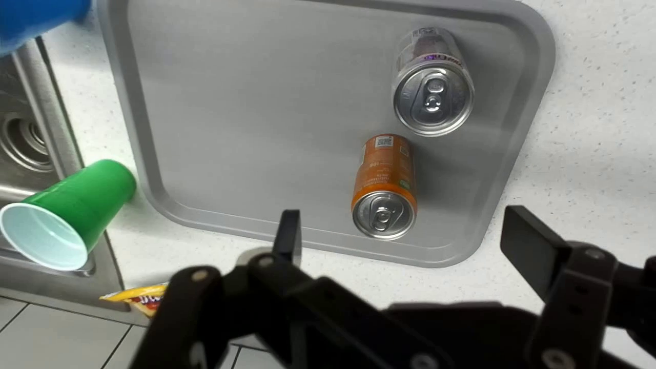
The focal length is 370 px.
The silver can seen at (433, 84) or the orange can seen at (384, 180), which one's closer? Going with the silver can.
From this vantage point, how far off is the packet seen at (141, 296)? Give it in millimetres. Close to 590 mm.
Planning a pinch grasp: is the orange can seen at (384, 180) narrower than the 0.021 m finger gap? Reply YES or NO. NO.
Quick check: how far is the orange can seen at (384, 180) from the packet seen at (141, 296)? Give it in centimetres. 47.8 cm or so.
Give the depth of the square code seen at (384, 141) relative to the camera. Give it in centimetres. Somewhere near 37.3 cm.
